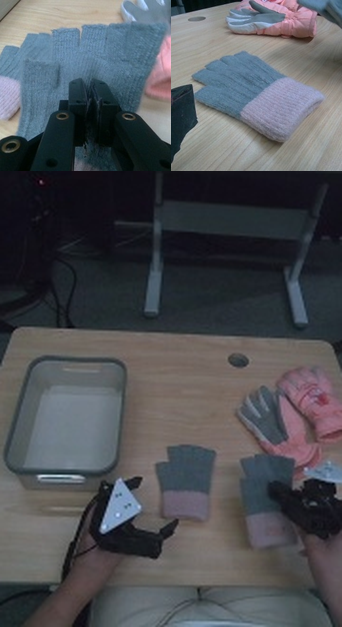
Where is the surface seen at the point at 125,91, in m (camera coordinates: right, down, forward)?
(0.028, 0.004, 0.112)

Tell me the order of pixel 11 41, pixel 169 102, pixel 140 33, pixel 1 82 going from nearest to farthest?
pixel 140 33 < pixel 169 102 < pixel 1 82 < pixel 11 41

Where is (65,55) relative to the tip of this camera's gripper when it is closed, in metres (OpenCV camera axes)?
(-0.014, -0.030, 0.008)

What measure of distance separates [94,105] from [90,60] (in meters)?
0.045

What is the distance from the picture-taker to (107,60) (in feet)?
0.391

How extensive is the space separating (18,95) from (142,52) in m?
0.155

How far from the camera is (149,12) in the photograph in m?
0.227

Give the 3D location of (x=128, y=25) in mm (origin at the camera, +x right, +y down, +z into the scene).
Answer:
(30, -42, 110)

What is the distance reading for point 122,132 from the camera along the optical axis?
65 mm

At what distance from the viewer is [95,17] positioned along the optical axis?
0.290 m

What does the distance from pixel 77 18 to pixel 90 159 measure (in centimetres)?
26.4

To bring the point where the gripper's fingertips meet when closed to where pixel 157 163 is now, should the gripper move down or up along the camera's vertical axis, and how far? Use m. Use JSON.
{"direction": "down", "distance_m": 0.017}

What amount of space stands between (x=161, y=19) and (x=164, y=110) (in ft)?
0.383

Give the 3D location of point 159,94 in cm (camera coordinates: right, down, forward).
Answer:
(8.1, 1.0, 17.7)

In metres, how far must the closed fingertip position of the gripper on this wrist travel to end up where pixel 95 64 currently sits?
0.025

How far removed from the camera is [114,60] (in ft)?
0.385

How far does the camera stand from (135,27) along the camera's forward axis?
4.22 inches

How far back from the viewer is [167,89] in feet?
0.570

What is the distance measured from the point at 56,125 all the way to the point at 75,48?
0.073 metres

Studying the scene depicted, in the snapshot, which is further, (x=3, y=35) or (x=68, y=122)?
(x=3, y=35)

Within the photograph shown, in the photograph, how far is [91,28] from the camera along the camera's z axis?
0.124 meters

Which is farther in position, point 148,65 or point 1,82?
point 1,82

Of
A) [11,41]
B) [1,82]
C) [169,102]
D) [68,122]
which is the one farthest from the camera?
[11,41]

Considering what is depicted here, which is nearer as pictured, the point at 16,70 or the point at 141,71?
the point at 141,71

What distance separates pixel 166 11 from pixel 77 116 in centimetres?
21.4

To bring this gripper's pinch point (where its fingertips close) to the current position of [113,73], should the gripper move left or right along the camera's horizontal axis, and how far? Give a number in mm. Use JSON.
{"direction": "right", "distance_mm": 22}

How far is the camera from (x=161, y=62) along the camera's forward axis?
0.565 feet
